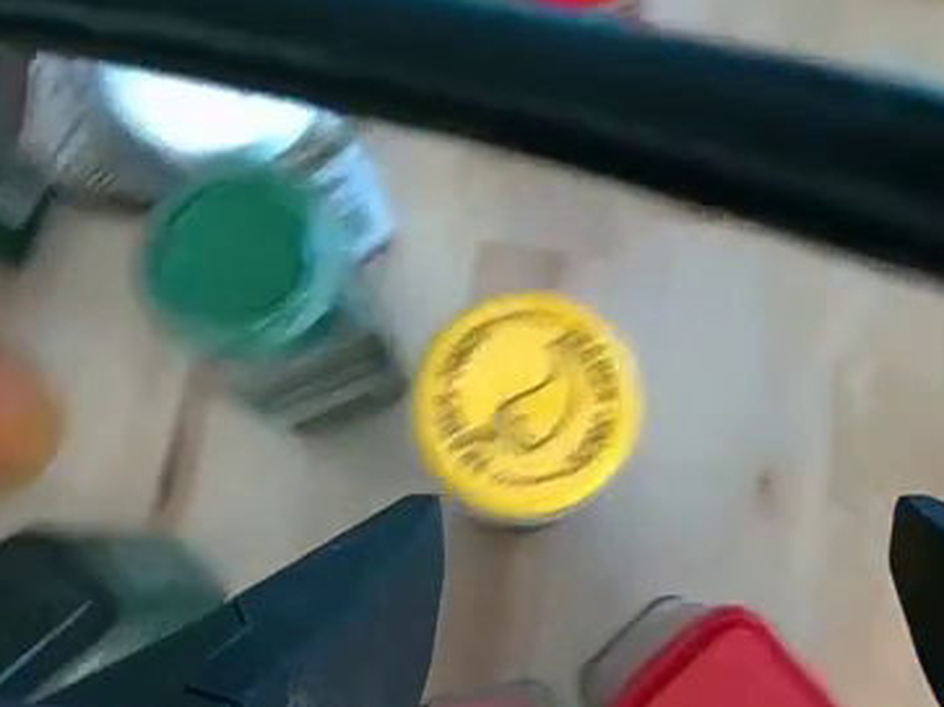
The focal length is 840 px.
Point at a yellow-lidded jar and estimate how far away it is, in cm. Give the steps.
Location: (526, 409)
Edges: (438, 480), (612, 331)
Size in the image = √((612 − 438)² + (480 − 331)²) = 229 px
Real size ≈ 4.9 cm
Depth = focal length × real size ÷ size in the image = 840 × 4.9 ÷ 229 = 18.0 cm
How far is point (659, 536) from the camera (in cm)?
28.4
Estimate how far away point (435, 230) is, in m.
0.297
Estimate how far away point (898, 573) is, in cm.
10.5
